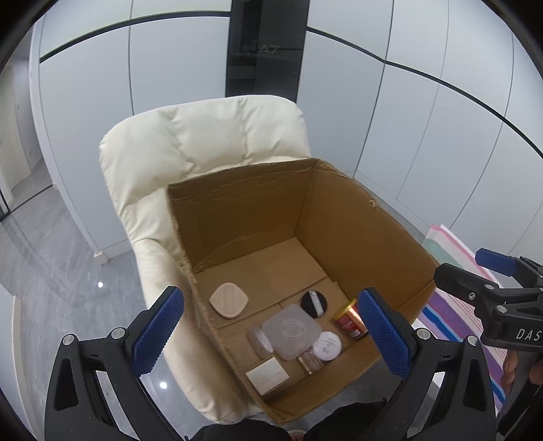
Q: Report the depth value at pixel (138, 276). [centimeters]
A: approx. 82.3 cm
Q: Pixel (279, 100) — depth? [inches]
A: approx. 18.7 in
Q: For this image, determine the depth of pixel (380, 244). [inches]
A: approx. 11.9 in
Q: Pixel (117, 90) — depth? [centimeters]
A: approx. 45.2 cm
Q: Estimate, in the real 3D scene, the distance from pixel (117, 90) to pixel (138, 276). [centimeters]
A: approx. 80.3 cm
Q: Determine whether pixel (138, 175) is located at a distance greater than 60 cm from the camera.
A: no
